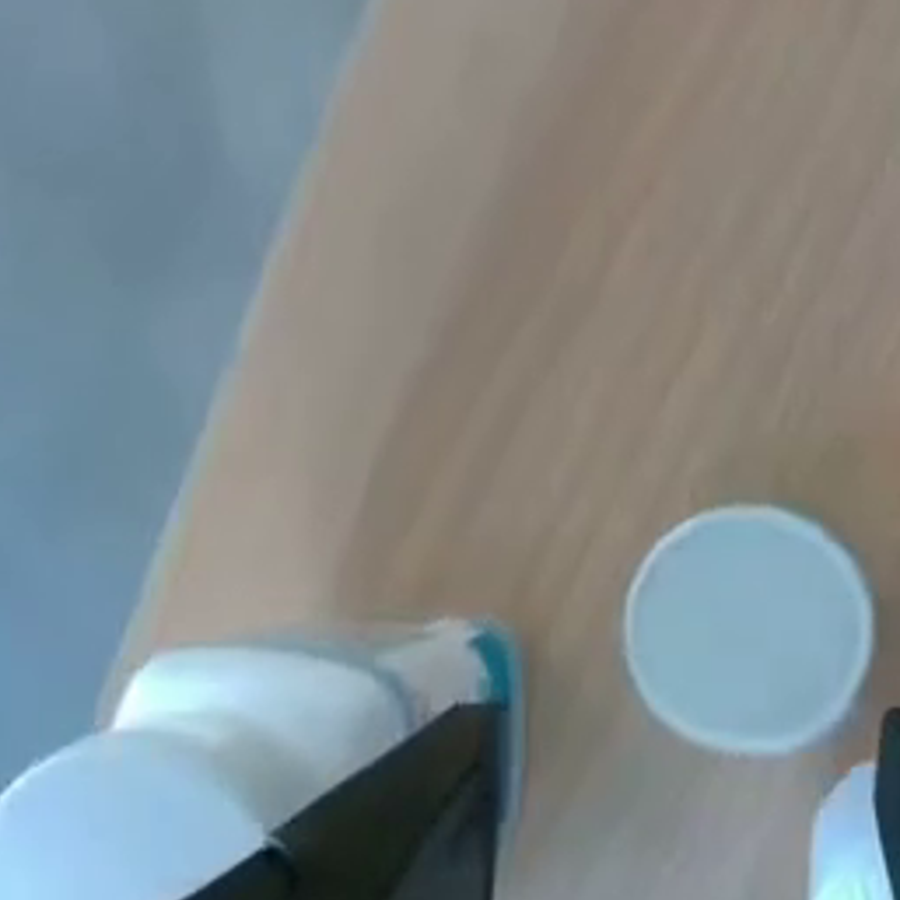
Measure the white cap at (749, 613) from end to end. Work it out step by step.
Actual span ≈ 2.6 cm
Opposite edges: (749, 506), (749, 754)
Apparent span = 754 − 506 = 248 px
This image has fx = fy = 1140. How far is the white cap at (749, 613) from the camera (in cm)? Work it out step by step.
Distance = focal length × actual span ÷ apparent span = 1140 × 2.6 ÷ 248 = 12.0 cm
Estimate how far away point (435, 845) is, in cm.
7.7
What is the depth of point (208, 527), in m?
0.20
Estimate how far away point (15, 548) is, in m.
1.32
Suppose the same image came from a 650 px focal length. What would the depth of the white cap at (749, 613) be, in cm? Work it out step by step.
Distance = focal length × actual span ÷ apparent span = 650 × 2.6 ÷ 248 = 6.8 cm
